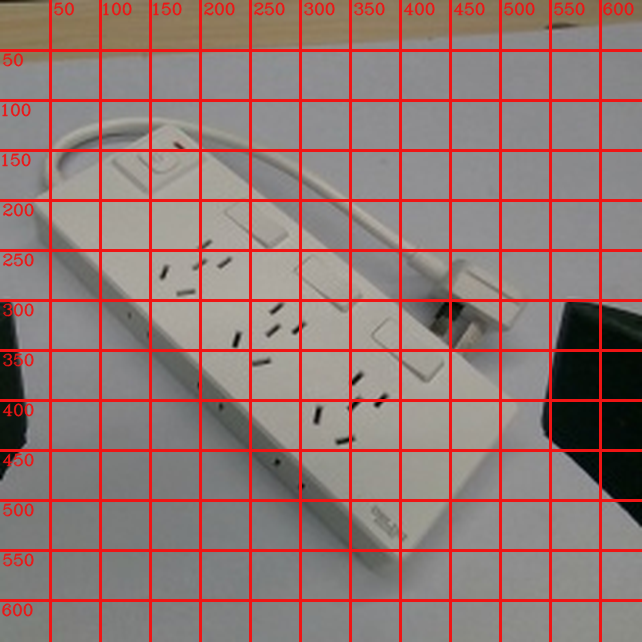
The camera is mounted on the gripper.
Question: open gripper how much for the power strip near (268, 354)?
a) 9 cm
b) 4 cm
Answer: a

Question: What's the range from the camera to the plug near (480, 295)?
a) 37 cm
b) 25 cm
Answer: b

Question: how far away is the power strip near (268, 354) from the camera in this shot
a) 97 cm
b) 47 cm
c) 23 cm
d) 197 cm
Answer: c

